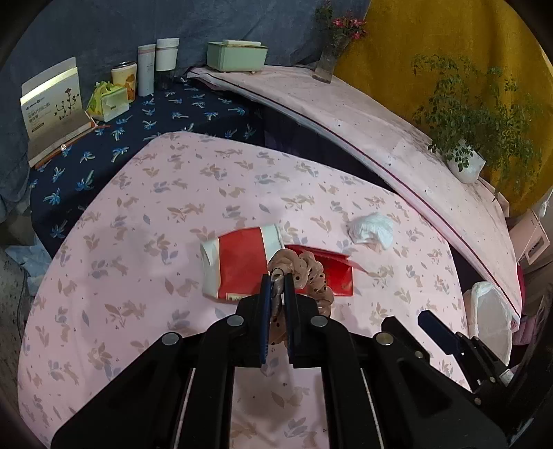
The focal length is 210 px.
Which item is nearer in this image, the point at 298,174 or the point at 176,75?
the point at 298,174

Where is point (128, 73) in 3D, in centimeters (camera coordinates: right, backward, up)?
(-44.7, -39.3, 45.4)

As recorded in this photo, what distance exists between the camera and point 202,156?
34.8 centimetres

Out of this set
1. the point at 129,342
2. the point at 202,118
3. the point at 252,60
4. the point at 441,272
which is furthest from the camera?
the point at 252,60

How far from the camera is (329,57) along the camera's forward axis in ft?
2.49

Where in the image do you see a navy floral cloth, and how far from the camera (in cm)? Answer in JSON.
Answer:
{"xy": [114, 148], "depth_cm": 34.0}

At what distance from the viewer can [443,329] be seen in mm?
126

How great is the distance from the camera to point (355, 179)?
0.40 meters

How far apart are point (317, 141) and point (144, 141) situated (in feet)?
1.40

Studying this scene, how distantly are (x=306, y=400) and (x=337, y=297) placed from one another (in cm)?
12.6

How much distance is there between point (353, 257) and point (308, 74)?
0.99 metres

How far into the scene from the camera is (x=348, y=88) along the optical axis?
0.88 meters

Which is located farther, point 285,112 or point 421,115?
point 421,115

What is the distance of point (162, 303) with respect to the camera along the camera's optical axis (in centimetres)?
18.8

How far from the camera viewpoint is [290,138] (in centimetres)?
65.5

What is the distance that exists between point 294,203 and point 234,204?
8.7 centimetres

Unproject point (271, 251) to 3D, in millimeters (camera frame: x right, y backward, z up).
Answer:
(-6, -217, -28)

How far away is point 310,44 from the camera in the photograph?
2.616 ft
